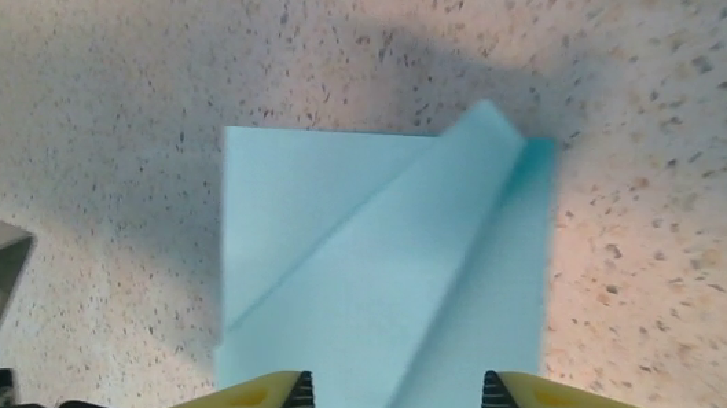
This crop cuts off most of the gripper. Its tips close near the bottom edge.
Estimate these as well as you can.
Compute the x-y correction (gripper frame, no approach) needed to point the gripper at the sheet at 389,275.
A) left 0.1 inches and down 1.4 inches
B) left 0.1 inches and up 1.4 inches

A

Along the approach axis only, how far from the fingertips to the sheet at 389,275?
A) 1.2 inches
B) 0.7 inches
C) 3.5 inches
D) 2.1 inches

C

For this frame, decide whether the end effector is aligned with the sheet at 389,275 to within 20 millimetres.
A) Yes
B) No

B

